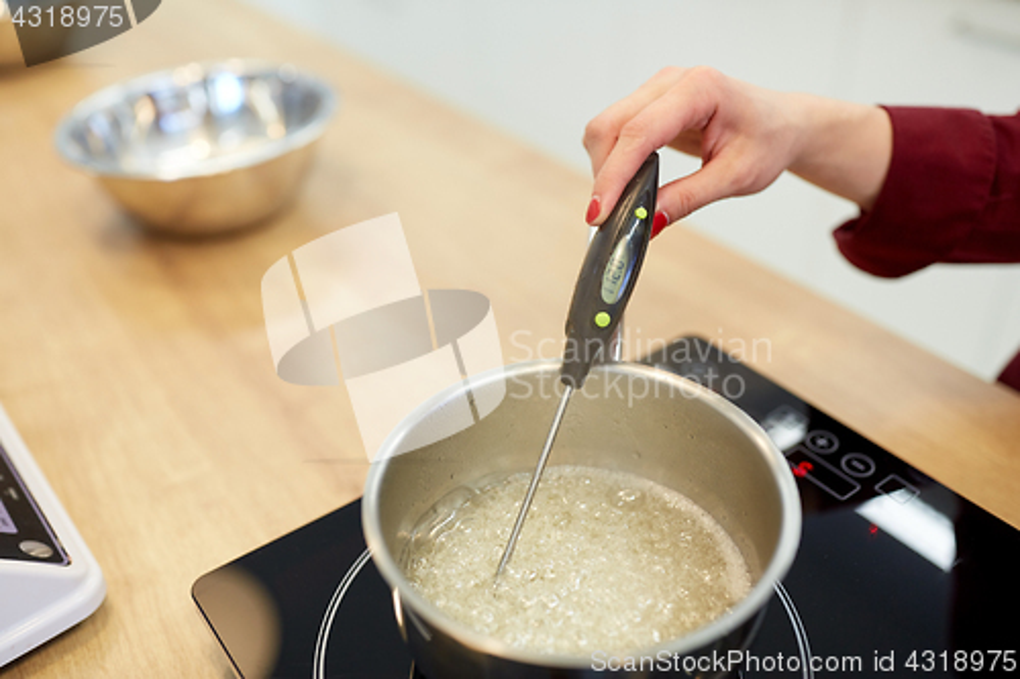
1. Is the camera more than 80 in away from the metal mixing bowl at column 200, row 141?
no
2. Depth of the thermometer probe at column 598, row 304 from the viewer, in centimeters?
approximately 44.4 cm
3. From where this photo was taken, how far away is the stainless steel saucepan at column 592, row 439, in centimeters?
approximately 49.8 cm
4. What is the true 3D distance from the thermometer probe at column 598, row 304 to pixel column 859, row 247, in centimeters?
approximately 28.5 cm
